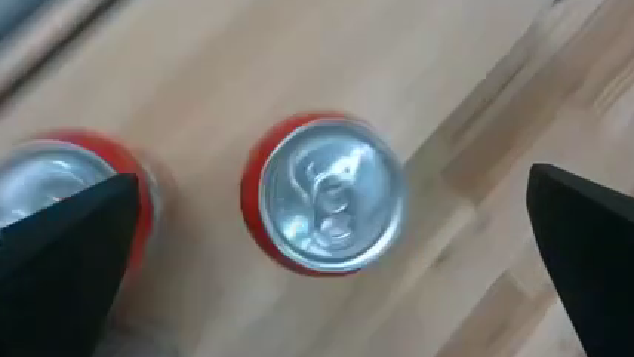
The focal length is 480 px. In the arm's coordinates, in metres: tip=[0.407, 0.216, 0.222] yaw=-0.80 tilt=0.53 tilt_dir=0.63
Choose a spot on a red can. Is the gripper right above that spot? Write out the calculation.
Red can: pixel (328, 194)
Where the gripper would land: (291, 196)
Offset right in the image ≈ 0.013 m
Offset up in the image ≈ 0.000 m
Image right, in the arm's axes = (cos(yaw), sin(yaw)) = (cos(-0.80), sin(-0.80)) = (0.697, -0.717)
Image up, in the arm's axes = (-sin(yaw), cos(yaw)) = (0.717, 0.697)
Move = offset right * image right + offset up * image up = 0.013 * (0.697, -0.717) + 0.000 * (0.717, 0.697) = (0.009, -0.009) m
Goal = tip + move = (0.407, 0.216) + (0.009, -0.009) = (0.416, 0.207) m
Length of the move = sqrt(0.009^2 + (-0.009)^2) = 0.013 m
Lined up (within 0.02 m)? 0.013 < 0.02, so yes
